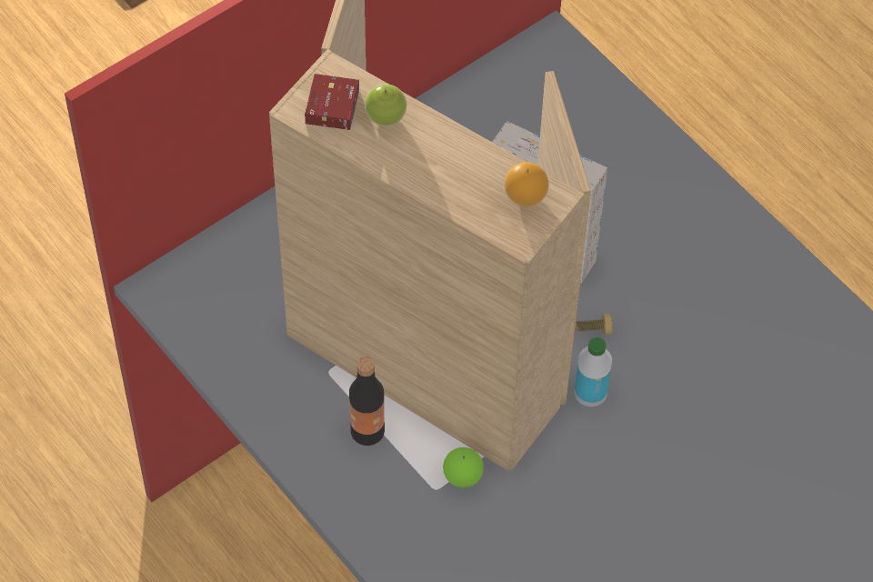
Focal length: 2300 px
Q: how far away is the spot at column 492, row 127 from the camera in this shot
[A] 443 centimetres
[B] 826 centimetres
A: A
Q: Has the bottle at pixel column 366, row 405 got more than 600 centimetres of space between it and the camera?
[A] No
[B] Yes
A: A
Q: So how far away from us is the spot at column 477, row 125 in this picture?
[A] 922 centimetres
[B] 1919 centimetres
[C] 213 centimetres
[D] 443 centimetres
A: D
